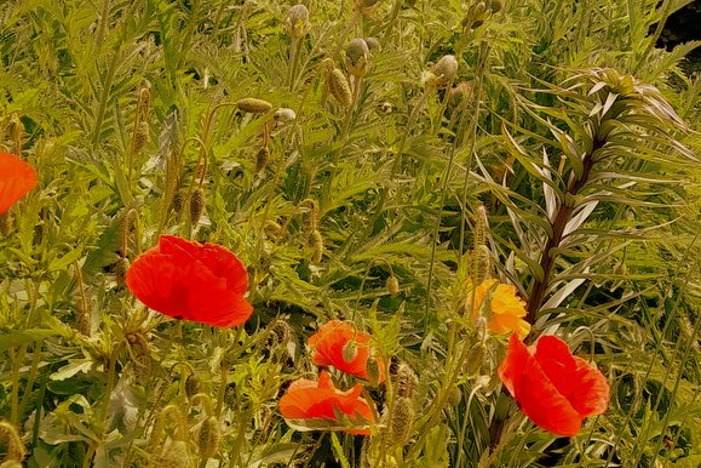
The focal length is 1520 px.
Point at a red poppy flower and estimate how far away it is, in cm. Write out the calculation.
Position in the image: (191, 283)
Edge pixels: (130, 266), (252, 307)
Apparent size = sqrt((252 - 130)^2 + (307 - 266)^2) = 129 px
Real size: about 7.0 cm
Distance from the camera = focal length * real size / apparent size = 1520 * 7.0 / 129 = 82.5 cm
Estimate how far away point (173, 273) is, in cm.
82.5
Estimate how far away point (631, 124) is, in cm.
127.1
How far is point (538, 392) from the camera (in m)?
0.894
